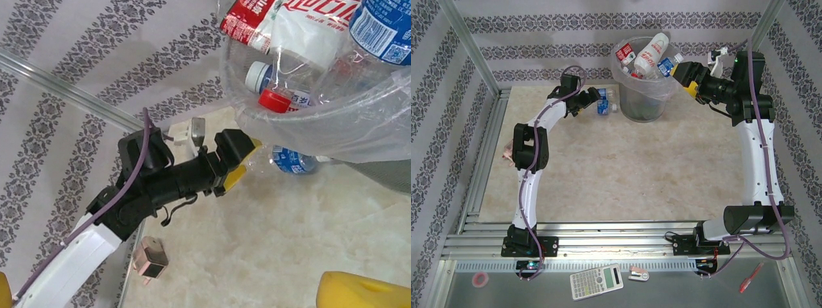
Would the hand remain short of the piled bottles at x=323, y=3 following a 4 in forward move along its axis? Yes
How much do the fingers need to go left or right to get in line with the piled bottles at x=323, y=3, in inches? Digits only. Count left as positive. -5.3
